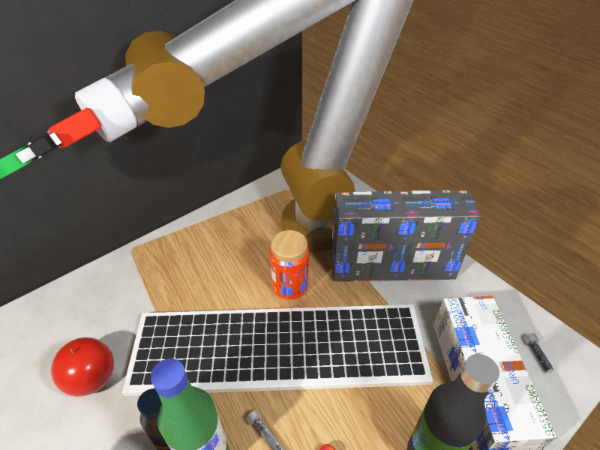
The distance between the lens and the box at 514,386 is 558 mm.
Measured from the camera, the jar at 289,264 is 672 mm away.
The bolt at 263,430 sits 580 mm from the camera.
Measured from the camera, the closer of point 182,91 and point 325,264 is point 182,91.
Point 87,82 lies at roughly 693 mm from the camera.
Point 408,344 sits 662 mm from the camera.
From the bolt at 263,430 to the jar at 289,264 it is 229 mm.
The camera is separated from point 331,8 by 567 mm.
